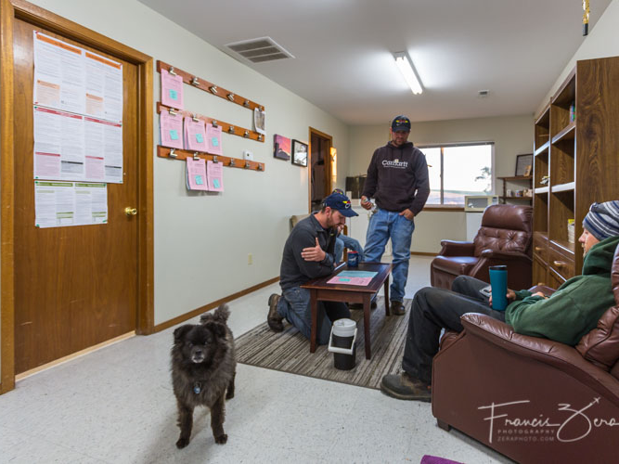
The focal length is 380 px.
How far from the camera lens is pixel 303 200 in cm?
533

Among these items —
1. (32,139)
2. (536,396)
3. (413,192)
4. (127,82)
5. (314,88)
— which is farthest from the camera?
(314,88)

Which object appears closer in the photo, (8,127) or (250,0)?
(8,127)

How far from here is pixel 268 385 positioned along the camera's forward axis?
201 cm

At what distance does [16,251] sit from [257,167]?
243cm

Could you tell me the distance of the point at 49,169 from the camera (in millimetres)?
2205

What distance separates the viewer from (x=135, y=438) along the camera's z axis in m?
1.56

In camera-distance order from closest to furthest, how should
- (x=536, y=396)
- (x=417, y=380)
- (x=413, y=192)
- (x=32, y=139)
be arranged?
(x=536, y=396) < (x=417, y=380) < (x=32, y=139) < (x=413, y=192)

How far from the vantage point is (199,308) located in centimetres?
333

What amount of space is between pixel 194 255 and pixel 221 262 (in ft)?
1.28

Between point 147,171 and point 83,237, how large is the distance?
25.0 inches

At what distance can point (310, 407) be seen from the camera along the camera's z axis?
1.79 meters

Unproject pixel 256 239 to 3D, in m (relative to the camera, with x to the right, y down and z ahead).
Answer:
(-0.59, 0.09, 4.19)

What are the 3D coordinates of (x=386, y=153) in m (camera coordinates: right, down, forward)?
(0.70, -0.72, 3.44)

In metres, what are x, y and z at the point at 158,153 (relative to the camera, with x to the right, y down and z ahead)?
(-1.14, -0.59, 2.86)

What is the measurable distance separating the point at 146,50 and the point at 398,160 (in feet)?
7.14

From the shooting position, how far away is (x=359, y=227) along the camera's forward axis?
21.0ft

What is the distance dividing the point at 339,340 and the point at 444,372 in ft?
2.44

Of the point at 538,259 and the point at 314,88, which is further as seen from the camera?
the point at 314,88

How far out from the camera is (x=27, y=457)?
1.45 m

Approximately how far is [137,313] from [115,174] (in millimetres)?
1025

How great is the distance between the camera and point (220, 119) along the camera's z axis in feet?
11.6

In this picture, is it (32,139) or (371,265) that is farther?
(371,265)
